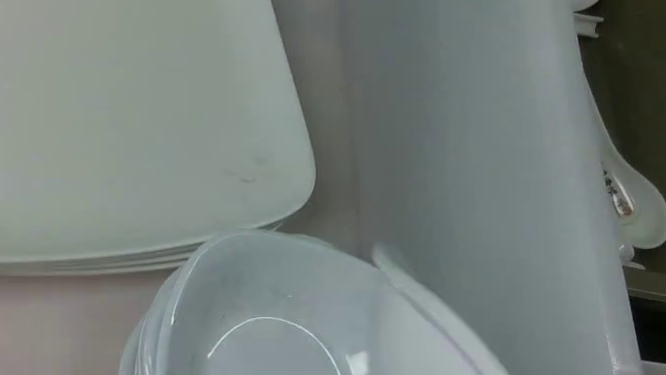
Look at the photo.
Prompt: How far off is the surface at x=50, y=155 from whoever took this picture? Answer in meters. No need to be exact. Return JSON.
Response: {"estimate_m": 0.40}

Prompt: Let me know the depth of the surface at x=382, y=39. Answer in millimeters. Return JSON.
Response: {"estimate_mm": 517}

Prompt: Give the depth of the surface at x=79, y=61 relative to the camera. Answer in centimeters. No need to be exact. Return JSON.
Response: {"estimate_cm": 43}

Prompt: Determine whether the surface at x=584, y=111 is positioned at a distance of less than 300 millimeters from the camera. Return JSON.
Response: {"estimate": false}

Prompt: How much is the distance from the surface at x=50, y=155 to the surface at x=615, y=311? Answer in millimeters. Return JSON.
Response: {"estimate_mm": 251}

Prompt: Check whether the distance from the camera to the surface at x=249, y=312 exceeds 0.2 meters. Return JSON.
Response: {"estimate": true}

